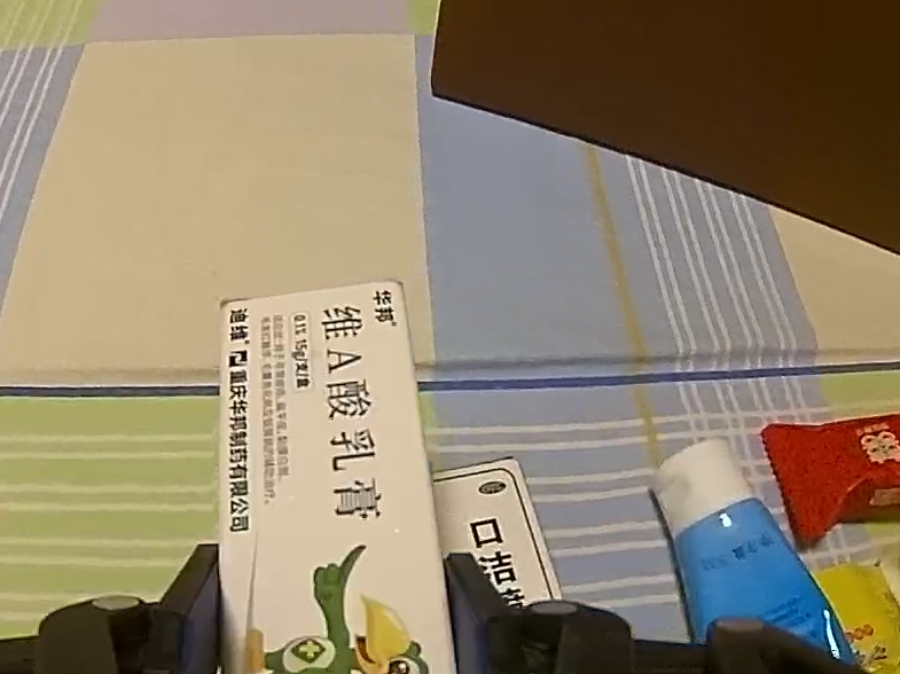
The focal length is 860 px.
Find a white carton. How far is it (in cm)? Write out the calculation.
Position in the image: (331, 504)
Opposite edges: (217, 551), (439, 540)
Apparent size = sqrt((439 - 217)^2 + (551 - 540)^2) = 222 px
True size ≈ 3.7 cm
Depth = focal length * true size / apparent size = 860 * 3.7 / 222 = 14.3 cm
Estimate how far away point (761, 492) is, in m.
0.26
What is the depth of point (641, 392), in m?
0.28
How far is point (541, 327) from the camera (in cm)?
28.6
